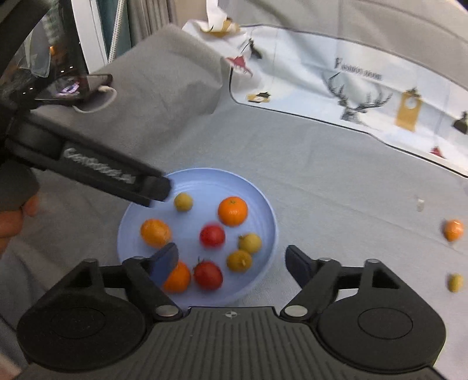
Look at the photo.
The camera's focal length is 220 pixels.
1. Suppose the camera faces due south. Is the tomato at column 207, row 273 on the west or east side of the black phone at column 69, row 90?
west
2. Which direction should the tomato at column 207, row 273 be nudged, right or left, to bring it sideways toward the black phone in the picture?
left
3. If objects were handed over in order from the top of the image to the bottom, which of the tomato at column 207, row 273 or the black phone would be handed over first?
the black phone
